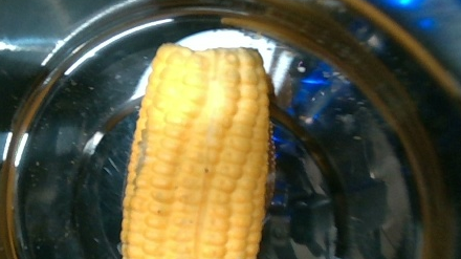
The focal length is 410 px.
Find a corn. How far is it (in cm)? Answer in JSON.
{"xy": [193, 204], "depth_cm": 11.8}
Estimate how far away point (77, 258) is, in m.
0.211
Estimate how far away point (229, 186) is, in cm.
11.8
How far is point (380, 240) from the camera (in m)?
0.167
